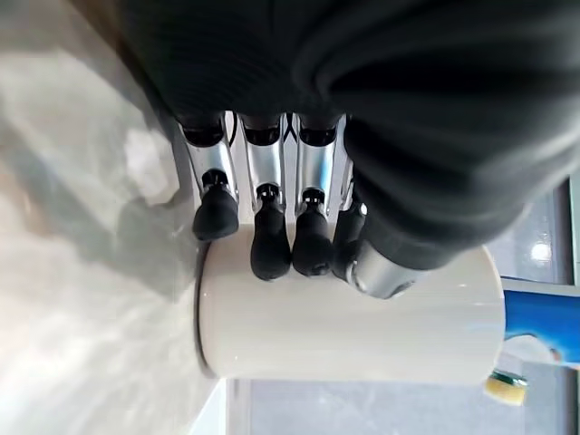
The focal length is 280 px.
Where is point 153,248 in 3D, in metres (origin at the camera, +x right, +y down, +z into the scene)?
(-0.048, 0.004, 0.095)

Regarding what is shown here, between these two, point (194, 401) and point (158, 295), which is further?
point (194, 401)

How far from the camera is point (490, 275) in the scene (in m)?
0.14

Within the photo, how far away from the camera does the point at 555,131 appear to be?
0.04 metres

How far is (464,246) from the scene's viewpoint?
67 mm

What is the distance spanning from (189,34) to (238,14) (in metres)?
0.01

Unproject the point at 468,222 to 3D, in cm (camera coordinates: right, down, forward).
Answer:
(3.7, -0.3, 6.0)

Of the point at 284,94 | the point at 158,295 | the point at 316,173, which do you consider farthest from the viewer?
the point at 316,173

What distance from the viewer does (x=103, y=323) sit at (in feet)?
0.24

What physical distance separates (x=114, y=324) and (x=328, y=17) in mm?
88

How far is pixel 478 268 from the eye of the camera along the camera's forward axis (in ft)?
0.45

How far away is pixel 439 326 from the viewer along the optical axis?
13.3 cm

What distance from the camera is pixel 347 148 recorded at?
0.07 metres

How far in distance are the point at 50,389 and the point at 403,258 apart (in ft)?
0.29

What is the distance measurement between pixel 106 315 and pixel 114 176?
0.120ft

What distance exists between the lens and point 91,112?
0.211 ft

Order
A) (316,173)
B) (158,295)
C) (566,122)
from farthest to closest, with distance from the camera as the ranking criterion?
(316,173) > (158,295) > (566,122)

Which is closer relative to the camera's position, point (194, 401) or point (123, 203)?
point (123, 203)

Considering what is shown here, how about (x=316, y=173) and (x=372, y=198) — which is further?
(x=316, y=173)

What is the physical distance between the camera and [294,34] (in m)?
0.05

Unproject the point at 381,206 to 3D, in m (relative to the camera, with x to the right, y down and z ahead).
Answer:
(0.021, -0.007, 0.069)

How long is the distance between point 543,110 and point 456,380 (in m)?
0.14

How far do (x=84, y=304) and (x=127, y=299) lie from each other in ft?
0.05
